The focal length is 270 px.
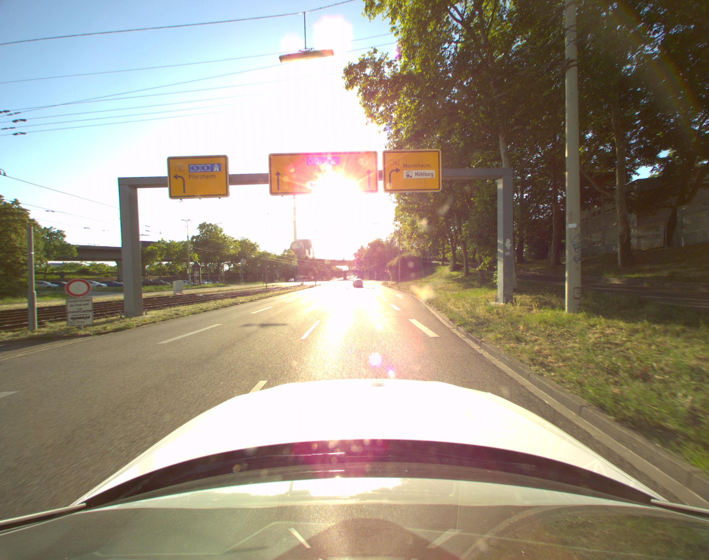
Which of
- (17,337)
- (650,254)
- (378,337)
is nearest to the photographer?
(378,337)

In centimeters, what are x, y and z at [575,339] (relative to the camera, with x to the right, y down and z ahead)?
(419, 117, 514)

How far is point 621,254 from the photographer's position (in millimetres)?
17067

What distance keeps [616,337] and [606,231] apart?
28.2 m

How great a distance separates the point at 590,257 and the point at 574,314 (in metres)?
22.1

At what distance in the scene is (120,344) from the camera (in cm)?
688

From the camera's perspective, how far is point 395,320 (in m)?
9.50

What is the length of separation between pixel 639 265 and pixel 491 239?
9.41 meters

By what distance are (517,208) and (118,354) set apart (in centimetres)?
1633

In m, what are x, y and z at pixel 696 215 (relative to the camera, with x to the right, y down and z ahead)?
(21.03, -3.86, 16.55)

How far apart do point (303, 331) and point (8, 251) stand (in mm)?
40834

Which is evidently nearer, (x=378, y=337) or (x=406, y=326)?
(x=378, y=337)

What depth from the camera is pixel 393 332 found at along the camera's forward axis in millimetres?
7432

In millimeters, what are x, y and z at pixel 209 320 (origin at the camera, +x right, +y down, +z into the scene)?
(-6156, 1702, 10884)

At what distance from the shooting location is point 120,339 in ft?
25.1

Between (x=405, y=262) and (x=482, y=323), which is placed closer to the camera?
(x=482, y=323)

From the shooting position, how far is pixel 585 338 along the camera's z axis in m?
5.01

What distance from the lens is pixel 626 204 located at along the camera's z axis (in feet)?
62.8

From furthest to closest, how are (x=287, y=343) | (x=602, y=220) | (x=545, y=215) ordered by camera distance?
(x=545, y=215), (x=602, y=220), (x=287, y=343)

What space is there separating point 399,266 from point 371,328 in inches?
1951

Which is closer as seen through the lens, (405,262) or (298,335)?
(298,335)

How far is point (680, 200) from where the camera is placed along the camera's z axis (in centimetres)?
1834

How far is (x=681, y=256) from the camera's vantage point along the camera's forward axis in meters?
14.5
